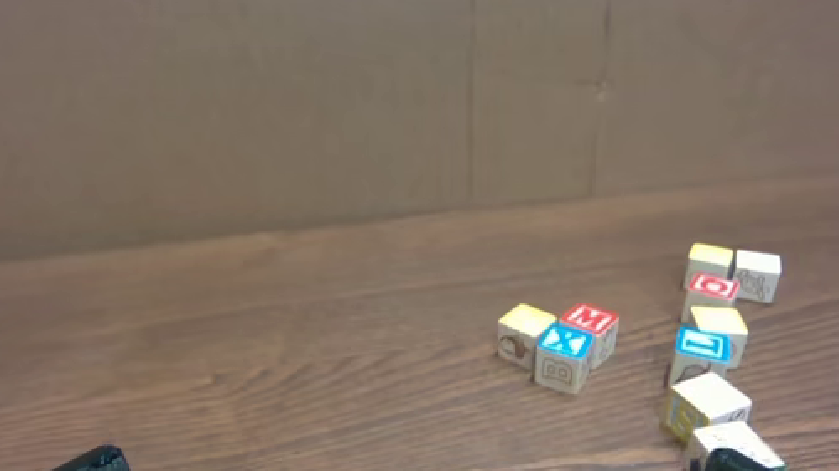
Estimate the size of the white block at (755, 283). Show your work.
Actual size ≈ 3.9 cm
Edges: (753, 301), (759, 253)
Apparent size = sqrt((759 - 753)^2 + (301 - 253)^2) = 48 px
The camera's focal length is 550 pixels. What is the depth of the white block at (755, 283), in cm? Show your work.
Depth = focal length * actual size / apparent size = 550 * 3.9 / 48 = 44.7 cm
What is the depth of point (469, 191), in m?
0.627
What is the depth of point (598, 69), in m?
0.582
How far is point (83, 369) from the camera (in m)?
0.410
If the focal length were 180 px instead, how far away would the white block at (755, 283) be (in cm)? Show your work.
Depth = focal length * actual size / apparent size = 180 * 3.9 / 48 = 14.6 cm
